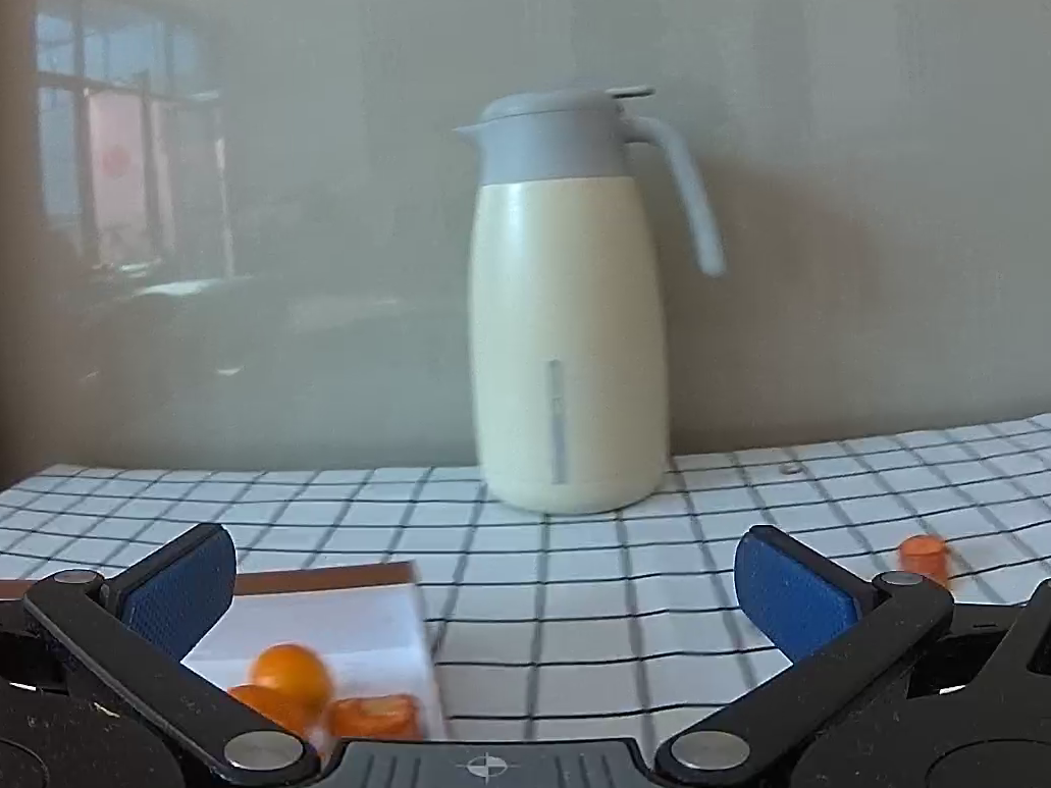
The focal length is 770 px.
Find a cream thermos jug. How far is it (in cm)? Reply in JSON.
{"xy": [570, 376], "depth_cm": 47.1}
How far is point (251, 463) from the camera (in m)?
0.656
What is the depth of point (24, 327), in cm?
66.3
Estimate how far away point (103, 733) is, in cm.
5.8
